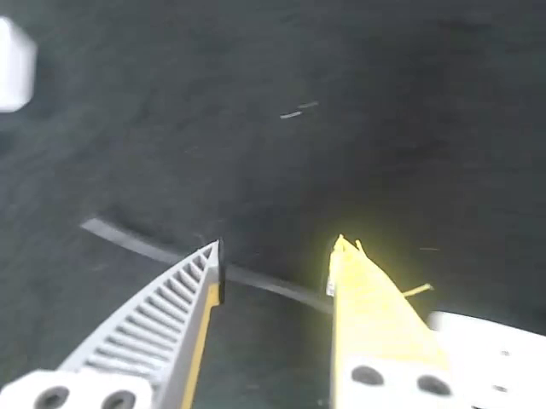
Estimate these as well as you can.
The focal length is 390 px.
Operator: camera to pixel (484, 19) distance pls
Robot: 174 mm
Operator: How far from pixel (114, 31) is pixel (79, 386)?
Robot: 153 mm
Operator: Pixel (212, 338) — depth?
Robot: 149 mm
Operator: Let me check the distance from pixel (203, 396) to pixel (325, 308).
Robot: 56 mm
Operator: Guess how far pixel (232, 164) is from the lens.
Robot: 162 mm
Operator: Which one is farther, camera-wise: pixel (325, 308) or pixel (79, 386)?
Robot: pixel (325, 308)
Operator: Work out whether pixel (203, 396) or pixel (114, 31) is the more distant one.
Robot: pixel (114, 31)
